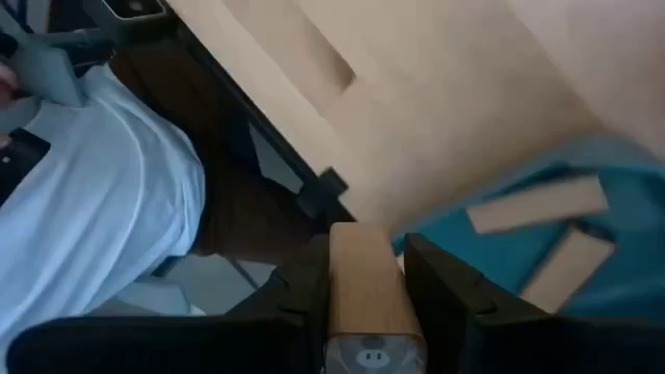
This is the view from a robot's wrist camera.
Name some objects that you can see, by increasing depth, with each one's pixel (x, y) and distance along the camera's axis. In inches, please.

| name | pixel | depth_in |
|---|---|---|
| blue plastic bin | [631, 283] | 8.3 |
| black clamp | [321, 196] | 11.7 |

